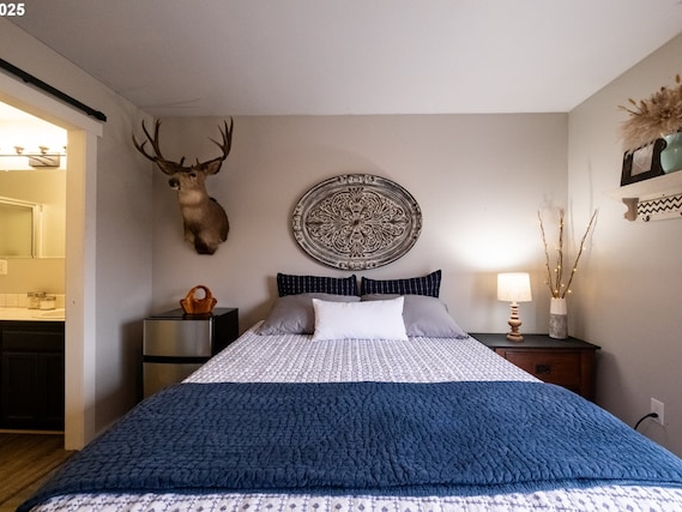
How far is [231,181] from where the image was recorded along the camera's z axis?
306 centimetres

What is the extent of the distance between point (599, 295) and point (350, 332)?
1854 mm

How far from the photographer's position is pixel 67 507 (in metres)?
0.81

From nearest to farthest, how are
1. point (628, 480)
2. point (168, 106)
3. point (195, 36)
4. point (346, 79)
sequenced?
point (628, 480) < point (195, 36) < point (346, 79) < point (168, 106)

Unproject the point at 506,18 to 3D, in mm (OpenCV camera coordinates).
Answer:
(851, -1218, 1769)

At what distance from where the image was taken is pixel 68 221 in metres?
2.37

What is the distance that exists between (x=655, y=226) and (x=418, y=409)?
1.91 meters

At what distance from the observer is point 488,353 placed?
2033 millimetres

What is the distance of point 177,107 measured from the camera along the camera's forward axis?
2.91 metres

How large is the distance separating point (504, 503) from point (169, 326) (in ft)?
7.84

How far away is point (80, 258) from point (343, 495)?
2374 mm

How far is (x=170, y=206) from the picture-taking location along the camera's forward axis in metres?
3.13

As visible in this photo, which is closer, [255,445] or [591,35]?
[255,445]

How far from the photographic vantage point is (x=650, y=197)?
2036 millimetres

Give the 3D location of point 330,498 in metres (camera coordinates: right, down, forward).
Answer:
(-0.02, 0.55, 0.80)

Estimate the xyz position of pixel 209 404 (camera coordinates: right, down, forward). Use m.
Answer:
(-0.48, 0.54, 1.29)

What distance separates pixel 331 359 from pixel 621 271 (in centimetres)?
202

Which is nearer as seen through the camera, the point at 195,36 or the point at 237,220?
the point at 195,36

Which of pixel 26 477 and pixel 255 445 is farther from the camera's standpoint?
pixel 26 477

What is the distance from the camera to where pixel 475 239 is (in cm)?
293

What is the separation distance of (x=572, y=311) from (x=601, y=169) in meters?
1.14

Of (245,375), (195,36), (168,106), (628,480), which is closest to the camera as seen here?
(628,480)

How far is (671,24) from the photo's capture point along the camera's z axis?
5.87ft
